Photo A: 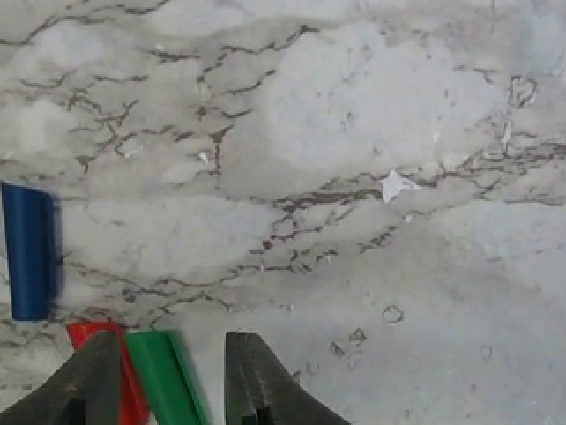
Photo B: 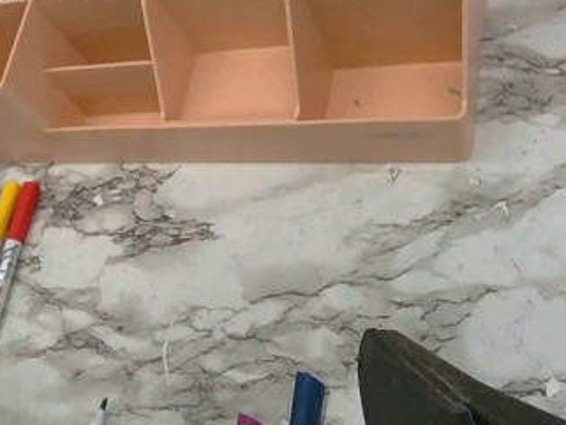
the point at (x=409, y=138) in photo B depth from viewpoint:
14.2 inches.
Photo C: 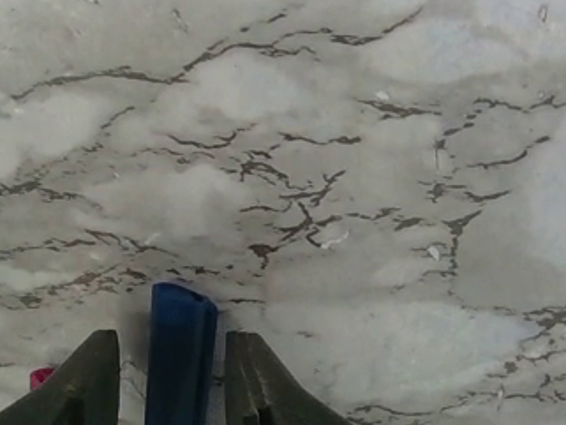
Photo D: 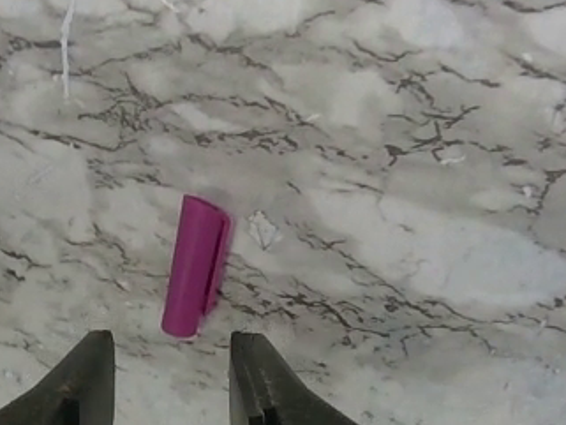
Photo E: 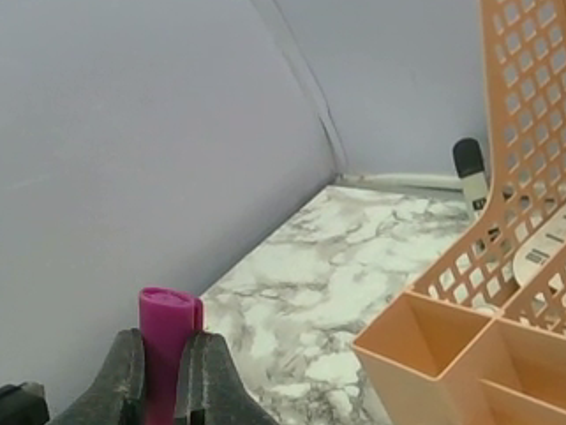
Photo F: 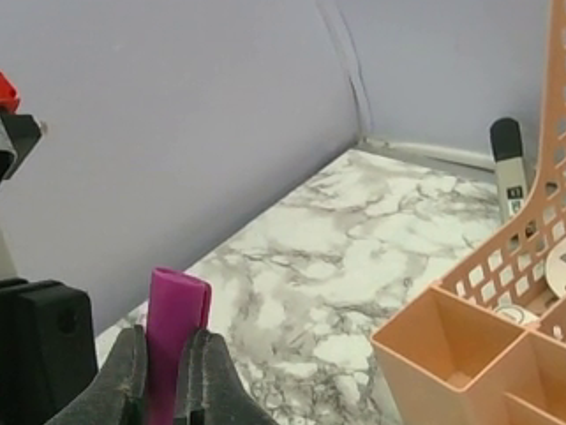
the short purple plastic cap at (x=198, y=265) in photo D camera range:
7.9 inches.
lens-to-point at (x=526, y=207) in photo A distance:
8.0 inches.
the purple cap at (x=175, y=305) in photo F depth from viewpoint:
5.5 inches.
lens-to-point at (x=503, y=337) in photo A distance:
8.1 inches.
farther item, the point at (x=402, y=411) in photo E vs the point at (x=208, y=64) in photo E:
The point at (x=208, y=64) in photo E.
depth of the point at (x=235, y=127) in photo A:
8.1 inches.
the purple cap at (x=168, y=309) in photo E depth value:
5.4 inches.
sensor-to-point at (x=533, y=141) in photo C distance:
5.9 inches.
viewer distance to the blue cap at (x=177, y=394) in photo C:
5.9 inches.
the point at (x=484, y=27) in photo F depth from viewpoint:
27.4 inches.
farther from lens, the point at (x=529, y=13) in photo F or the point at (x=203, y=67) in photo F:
The point at (x=203, y=67) in photo F.
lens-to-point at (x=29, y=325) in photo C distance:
6.1 inches.
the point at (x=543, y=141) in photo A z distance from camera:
8.0 inches.
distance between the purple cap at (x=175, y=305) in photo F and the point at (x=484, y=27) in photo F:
24.7 inches.
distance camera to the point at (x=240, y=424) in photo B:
13.3 inches.
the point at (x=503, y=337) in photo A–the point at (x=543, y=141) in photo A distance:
2.2 inches.
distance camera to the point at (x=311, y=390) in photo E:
24.2 inches.
